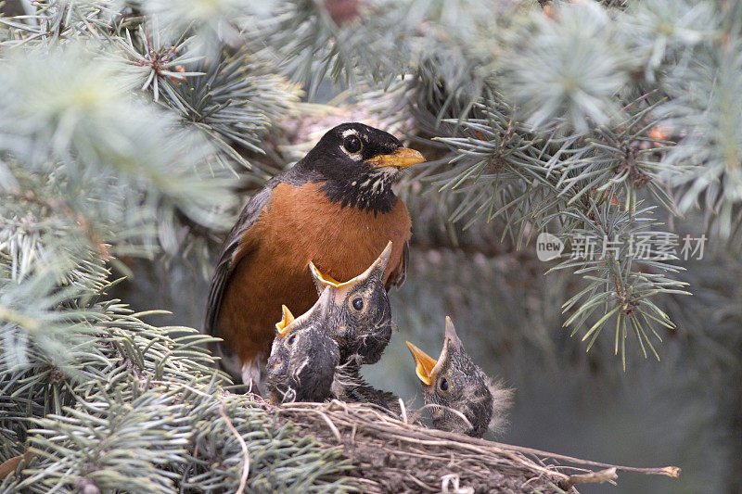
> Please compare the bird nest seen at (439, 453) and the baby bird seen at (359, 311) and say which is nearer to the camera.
That's the bird nest.
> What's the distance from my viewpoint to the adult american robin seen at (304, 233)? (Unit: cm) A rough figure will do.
The adult american robin seen at (304, 233) sits about 43 cm away.
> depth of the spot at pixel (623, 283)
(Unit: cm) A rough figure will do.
It's about 35 cm away.
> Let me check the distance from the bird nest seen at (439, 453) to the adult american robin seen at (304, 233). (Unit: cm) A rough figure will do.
approx 13 cm
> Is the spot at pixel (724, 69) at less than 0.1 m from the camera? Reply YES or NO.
NO
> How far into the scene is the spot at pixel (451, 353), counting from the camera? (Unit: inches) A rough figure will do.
16 in, roughly.
